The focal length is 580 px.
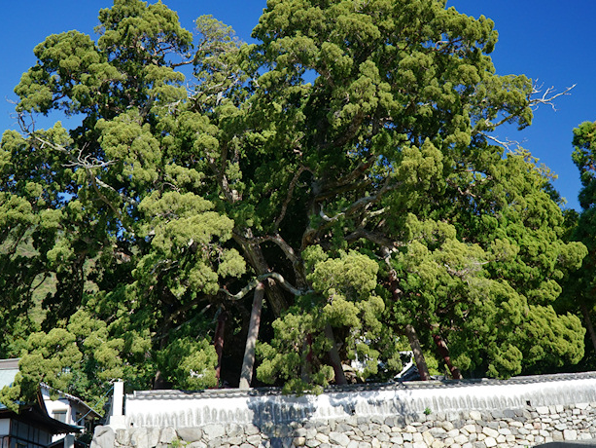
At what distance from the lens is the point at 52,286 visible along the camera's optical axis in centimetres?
3600

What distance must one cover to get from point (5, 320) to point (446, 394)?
35.4 feet

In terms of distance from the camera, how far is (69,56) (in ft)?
49.4

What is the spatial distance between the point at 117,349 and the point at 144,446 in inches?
90.0

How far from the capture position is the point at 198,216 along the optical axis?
463 inches

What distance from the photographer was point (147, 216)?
39.9 feet

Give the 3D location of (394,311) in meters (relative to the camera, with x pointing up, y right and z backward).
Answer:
(-1.90, 2.10, -12.60)

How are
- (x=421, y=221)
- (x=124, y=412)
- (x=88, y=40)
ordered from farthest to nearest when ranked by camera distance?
1. (x=88, y=40)
2. (x=421, y=221)
3. (x=124, y=412)

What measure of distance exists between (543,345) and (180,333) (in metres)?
8.02

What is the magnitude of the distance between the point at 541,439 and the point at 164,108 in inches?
455

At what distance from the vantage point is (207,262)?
12146 mm

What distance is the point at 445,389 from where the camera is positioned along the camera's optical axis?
41.5ft

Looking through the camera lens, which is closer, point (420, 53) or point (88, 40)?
point (420, 53)

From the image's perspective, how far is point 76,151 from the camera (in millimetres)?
14801

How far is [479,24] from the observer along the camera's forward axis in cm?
1240

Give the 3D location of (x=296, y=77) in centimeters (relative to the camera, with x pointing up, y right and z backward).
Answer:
(328, -4, -1295)

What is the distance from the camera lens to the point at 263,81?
12.5 meters

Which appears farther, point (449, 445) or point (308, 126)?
point (308, 126)

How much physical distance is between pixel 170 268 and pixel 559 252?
9.16m

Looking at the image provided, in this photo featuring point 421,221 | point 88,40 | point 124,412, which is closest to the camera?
point 124,412

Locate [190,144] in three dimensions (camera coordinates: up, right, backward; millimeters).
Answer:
(1902, -2589, -13921)

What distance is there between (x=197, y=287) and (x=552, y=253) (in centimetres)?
806
